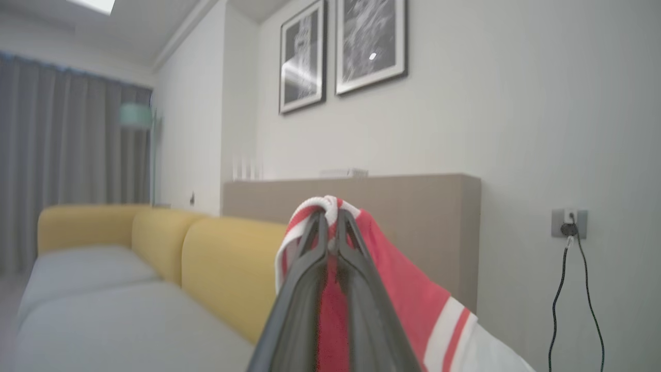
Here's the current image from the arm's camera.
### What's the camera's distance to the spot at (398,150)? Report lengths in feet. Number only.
3.6

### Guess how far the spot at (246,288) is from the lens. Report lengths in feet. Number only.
2.8

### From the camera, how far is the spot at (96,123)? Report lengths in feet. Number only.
8.8

